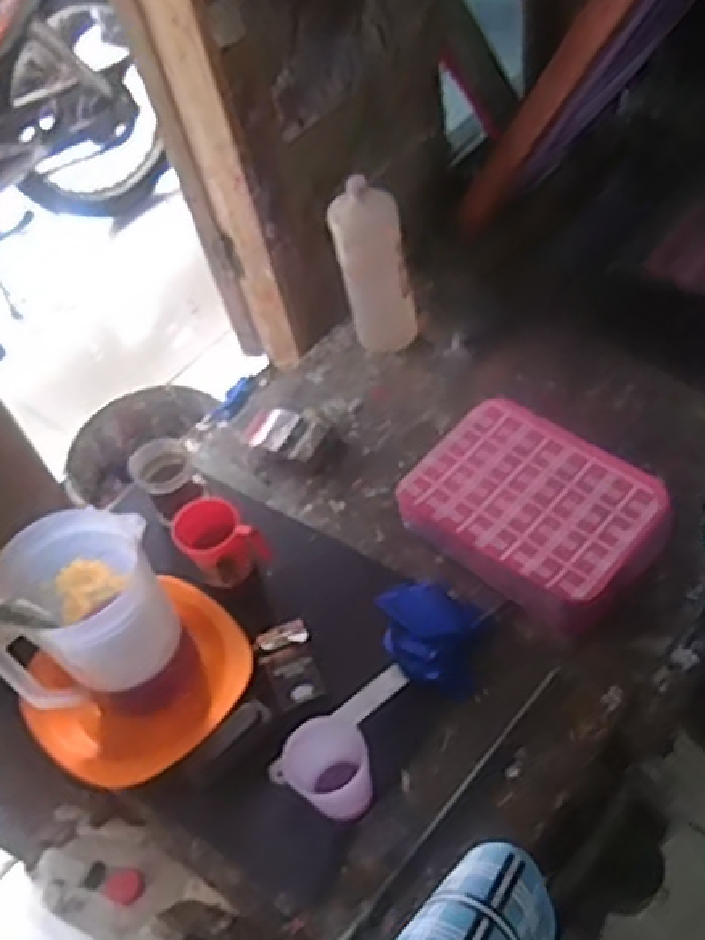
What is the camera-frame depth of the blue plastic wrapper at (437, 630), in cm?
103.9
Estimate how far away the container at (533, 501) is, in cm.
110.8
